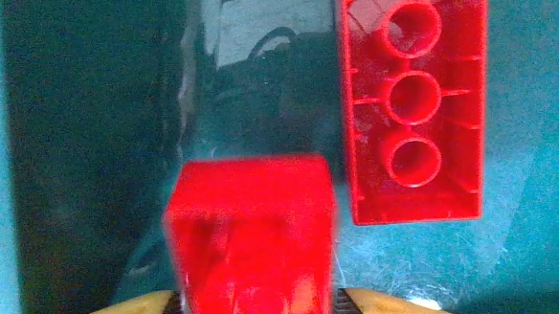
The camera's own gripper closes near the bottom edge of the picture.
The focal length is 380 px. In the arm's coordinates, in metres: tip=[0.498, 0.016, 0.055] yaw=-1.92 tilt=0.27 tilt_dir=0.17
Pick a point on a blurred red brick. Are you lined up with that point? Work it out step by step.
Blurred red brick: at (253, 270)
Where the gripper would land: (260, 306)
Offset right in the picture: about 0.001 m
Offset up in the picture: about 0.015 m
Picture right, in the arm's axes = (cos(yaw), sin(yaw)) = (cos(-1.92), sin(-1.92)) = (-0.342, -0.940)
Picture up, in the arm's axes = (-sin(yaw), cos(yaw)) = (0.940, -0.342)
Move = offset right * picture right + offset up * picture up = 0.001 * (-0.342, -0.940) + 0.015 * (0.940, -0.342) = (0.014, -0.006) m
New position = tip + move = (0.498, 0.016) + (0.014, -0.006) = (0.512, 0.010) m
Distance to move = sqrt(0.014^2 + (-0.006)^2) = 0.015 m
Lined up (within 0.02 m)? 0.015 < 0.02, so yes
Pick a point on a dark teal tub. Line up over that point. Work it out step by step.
Dark teal tub: at (90, 126)
Where the gripper would land: (260, 306)
Offset right in the picture: about -0.033 m
Offset up in the picture: about 0.047 m
Picture right, in the arm's axes = (cos(yaw), sin(yaw)) = (cos(-1.92), sin(-1.92)) = (-0.342, -0.940)
Picture up, in the arm's axes = (-sin(yaw), cos(yaw)) = (0.940, -0.342)
Move = offset right * picture right + offset up * picture up = -0.033 * (-0.342, -0.940) + 0.047 * (0.940, -0.342) = (0.055, 0.015) m
New position = tip + move = (0.498, 0.016) + (0.055, 0.015) = (0.553, 0.031) m
Distance to move = sqrt(0.055^2 + 0.015^2) = 0.057 m
Lined up to begin with (within 0.02 m)? 0.057 >= 0.02, so no
